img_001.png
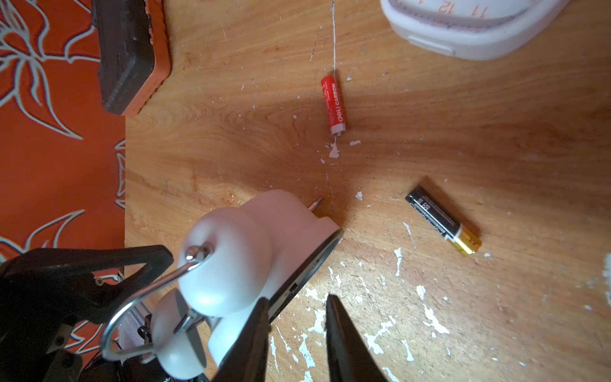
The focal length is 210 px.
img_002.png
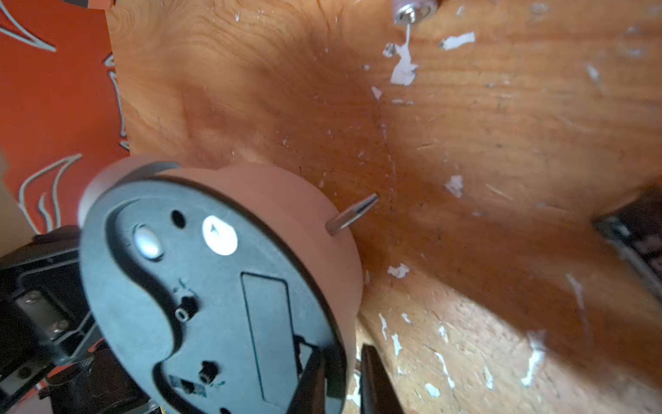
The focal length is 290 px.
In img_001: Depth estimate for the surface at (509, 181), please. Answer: The picture puts the surface at (509, 181) at a depth of 130 millimetres.
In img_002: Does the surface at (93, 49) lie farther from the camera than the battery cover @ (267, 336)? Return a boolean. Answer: True
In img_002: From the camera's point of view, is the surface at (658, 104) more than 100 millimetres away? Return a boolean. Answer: False
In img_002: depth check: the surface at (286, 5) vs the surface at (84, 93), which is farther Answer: Comparing the surface at (286, 5) with the surface at (84, 93), the object at greater depth is the surface at (84, 93).
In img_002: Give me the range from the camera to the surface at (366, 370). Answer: The camera depth at the surface at (366, 370) is 85 millimetres.
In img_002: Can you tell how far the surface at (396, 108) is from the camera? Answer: In camera coordinates, the surface at (396, 108) has a depth of 109 millimetres.
